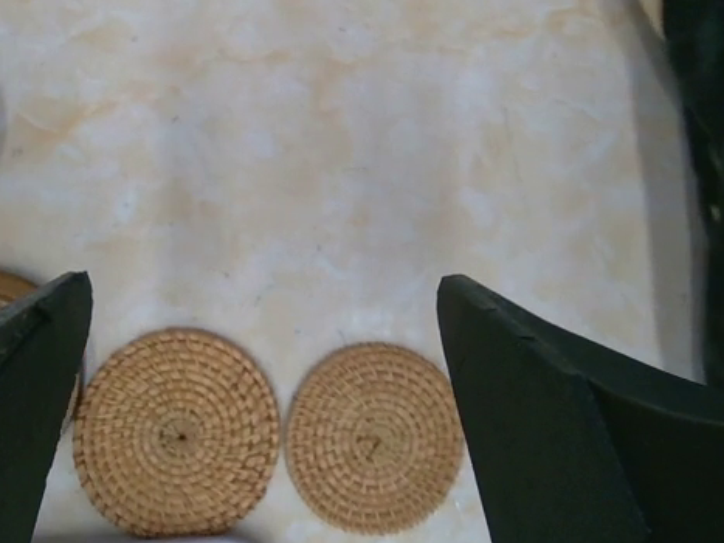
From the image, the width of the round brown coaster seen at (177,418) is estimated at 11 centimeters.
